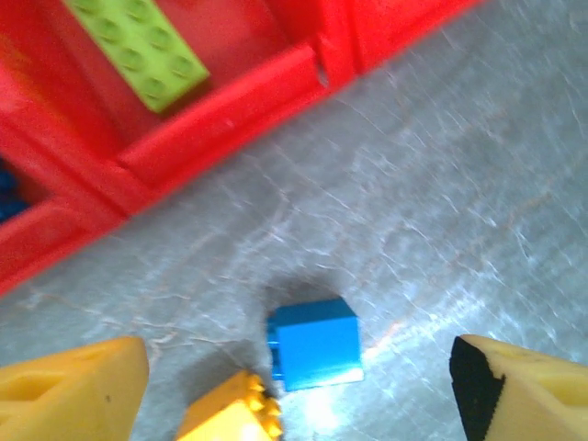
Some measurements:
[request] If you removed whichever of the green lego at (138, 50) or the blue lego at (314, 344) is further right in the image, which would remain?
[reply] The green lego
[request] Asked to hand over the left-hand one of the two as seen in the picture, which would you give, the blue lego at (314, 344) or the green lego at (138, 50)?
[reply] The green lego
